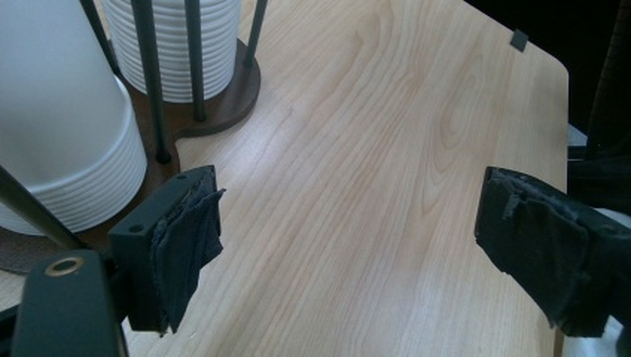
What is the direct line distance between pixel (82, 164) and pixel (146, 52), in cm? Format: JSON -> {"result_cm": 5.1}
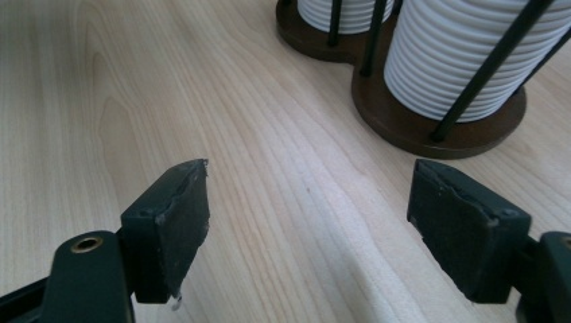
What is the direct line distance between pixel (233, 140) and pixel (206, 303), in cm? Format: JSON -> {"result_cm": 9.7}
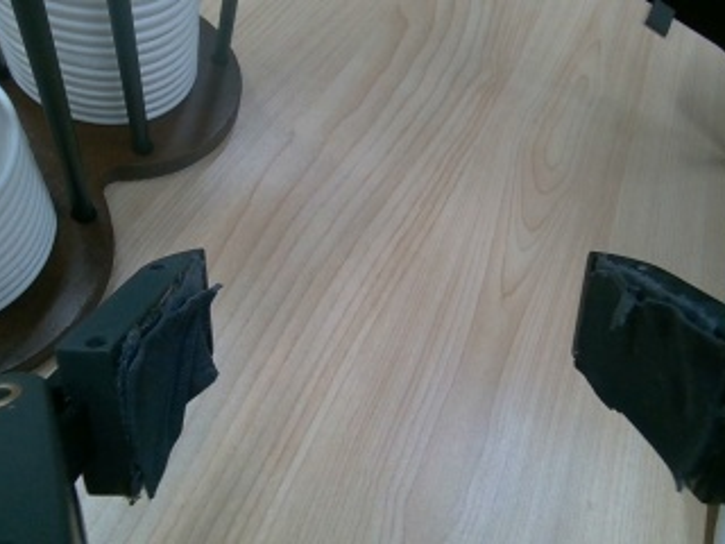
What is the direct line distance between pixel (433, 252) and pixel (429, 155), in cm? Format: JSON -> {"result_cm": 6.0}
